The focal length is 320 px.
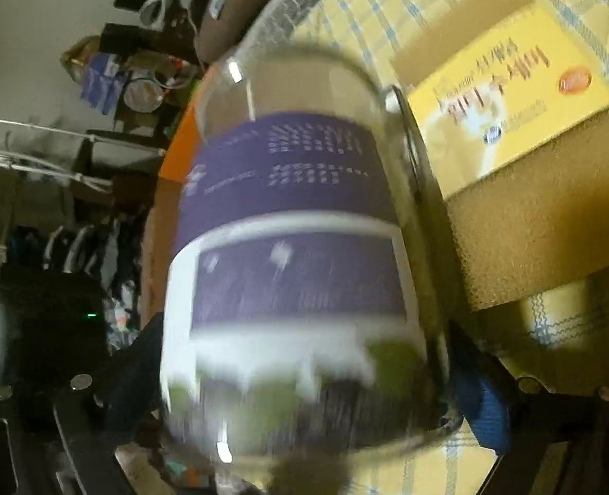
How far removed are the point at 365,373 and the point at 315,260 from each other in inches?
1.18

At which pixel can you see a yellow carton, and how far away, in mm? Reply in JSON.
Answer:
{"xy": [519, 105], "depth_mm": 75}

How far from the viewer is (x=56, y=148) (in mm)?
1313

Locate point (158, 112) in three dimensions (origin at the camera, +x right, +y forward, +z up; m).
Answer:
(-0.828, 1.539, 0.749)

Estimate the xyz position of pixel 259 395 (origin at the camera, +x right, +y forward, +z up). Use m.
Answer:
(-0.010, 0.065, -0.033)

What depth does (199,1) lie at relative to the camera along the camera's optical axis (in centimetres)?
104.5

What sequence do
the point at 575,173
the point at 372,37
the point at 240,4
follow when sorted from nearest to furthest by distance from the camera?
the point at 575,173, the point at 372,37, the point at 240,4

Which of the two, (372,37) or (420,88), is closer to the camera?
(420,88)

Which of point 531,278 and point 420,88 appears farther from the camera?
point 420,88

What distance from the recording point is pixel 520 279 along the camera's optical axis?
0.080 meters

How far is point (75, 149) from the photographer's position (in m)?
1.367

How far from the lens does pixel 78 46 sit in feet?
4.146

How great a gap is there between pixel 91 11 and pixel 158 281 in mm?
1827

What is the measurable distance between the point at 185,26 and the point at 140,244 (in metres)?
0.873

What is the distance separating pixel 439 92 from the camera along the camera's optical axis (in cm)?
10.1

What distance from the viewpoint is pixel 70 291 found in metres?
0.165

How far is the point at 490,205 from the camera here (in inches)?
3.43

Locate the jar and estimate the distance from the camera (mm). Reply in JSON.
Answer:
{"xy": [292, 244], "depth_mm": 80}

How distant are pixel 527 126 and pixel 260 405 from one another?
105 millimetres
